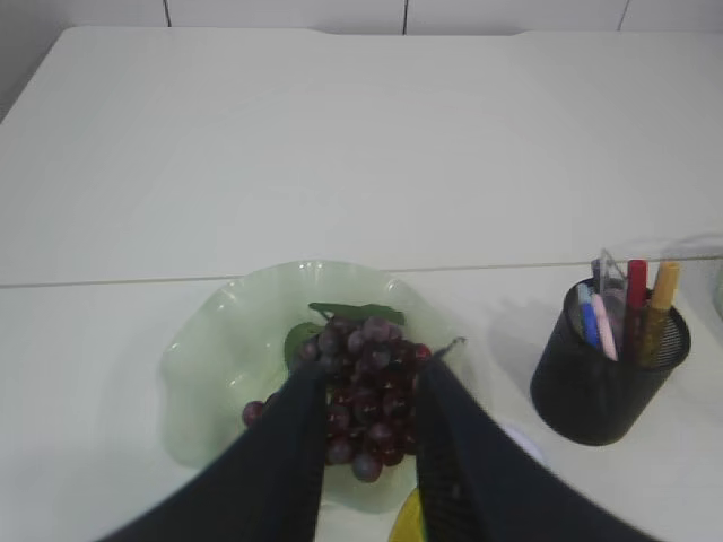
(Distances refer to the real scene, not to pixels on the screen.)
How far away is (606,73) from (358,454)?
0.78 m

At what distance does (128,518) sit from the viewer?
1.215ft

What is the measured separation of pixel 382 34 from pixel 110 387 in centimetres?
76.6

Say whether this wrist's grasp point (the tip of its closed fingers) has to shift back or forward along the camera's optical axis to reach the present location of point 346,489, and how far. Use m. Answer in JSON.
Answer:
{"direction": "forward", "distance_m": 0.250}

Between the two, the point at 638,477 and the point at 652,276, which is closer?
the point at 638,477

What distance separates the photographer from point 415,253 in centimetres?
56.6

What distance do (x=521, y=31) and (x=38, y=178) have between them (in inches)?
31.98

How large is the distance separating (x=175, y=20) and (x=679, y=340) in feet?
2.89

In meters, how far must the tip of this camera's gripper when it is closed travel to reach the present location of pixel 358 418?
0.24

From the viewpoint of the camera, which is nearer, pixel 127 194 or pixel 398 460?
pixel 398 460

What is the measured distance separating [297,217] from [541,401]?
1.010 ft

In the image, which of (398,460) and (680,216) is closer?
(398,460)

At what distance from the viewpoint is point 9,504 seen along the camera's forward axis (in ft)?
1.22

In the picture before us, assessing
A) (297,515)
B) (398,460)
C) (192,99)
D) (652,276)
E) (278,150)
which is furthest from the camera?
(192,99)

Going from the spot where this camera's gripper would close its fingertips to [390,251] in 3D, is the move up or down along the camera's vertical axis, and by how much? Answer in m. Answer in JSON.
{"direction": "up", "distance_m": 0.033}

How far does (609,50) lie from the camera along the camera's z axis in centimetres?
95.0

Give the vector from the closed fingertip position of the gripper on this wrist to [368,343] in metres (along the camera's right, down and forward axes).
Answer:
(0.002, 0.031, 0.259)

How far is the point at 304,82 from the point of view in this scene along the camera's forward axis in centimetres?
81.9

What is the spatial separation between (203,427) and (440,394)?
335 millimetres

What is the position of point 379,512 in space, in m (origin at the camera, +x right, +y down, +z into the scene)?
(0.012, 0.176, 0.378)

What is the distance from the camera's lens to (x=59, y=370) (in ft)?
1.47

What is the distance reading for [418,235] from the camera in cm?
58.7

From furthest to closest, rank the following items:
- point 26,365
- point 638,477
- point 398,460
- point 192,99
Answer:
1. point 192,99
2. point 26,365
3. point 638,477
4. point 398,460

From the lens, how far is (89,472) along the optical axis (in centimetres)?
39.1

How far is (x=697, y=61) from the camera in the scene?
3.075 ft

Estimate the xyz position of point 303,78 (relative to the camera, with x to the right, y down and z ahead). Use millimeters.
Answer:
(-87, -258, 827)

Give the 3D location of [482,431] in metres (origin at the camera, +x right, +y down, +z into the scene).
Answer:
(0.019, 0.028, 0.088)
